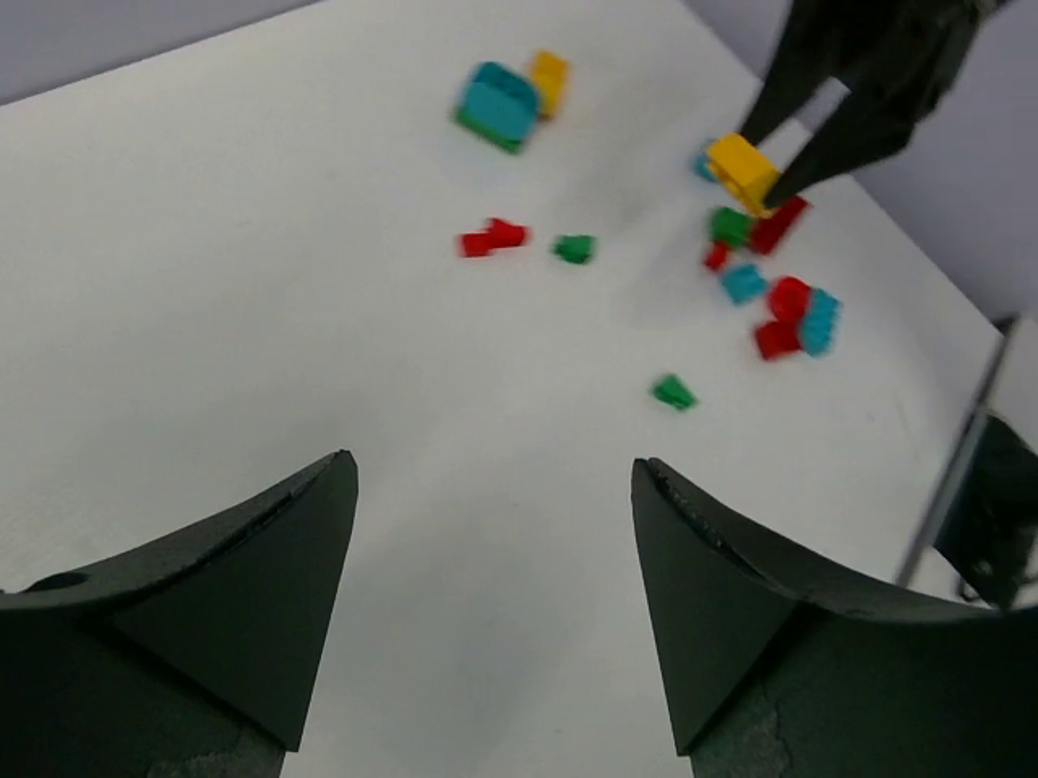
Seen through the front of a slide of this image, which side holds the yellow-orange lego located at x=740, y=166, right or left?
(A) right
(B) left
A
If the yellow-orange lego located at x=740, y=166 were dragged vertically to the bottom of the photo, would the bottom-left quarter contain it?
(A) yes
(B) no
B
